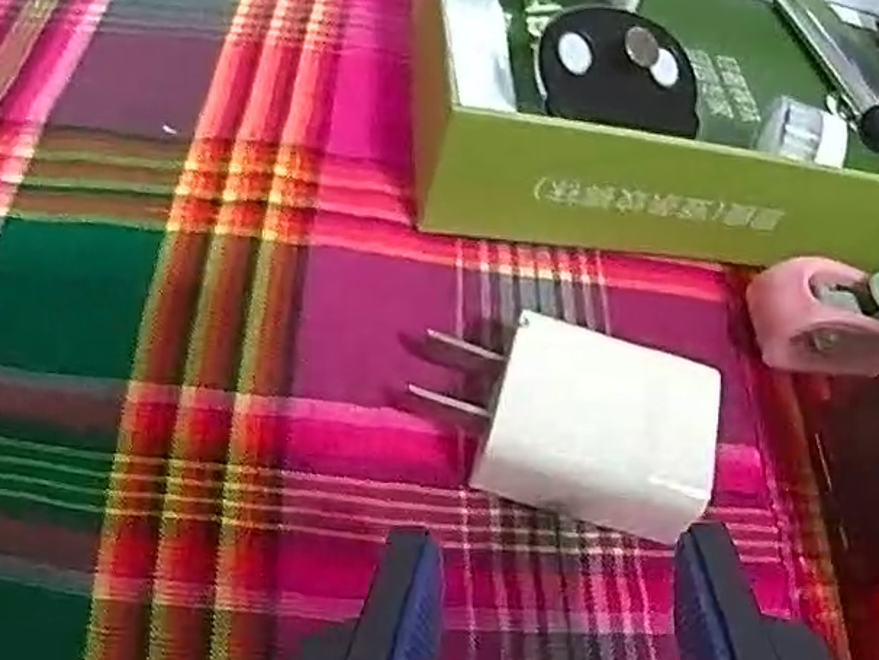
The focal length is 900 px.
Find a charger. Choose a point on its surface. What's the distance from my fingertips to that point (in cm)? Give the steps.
Where the fingertips would meet: pixel (548, 554), depth ~ 13.1 cm
Charger: pixel (605, 431), depth ~ 15.0 cm
Forward = object depth - fingertip depth = 15.0 - 13.1 = 1.9 cm
Right of the fingertips ~ 1.0 cm
Down from the fingertips ~ -1.6 cm
Distance = sqrt(forward**2 + right**2 + down**2) = sqrt(1.9**2 + 1.0**2 + (-1.6)**2) = 2.7 cm
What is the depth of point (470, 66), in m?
0.225
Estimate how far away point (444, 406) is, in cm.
16.6
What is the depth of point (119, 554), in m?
0.130
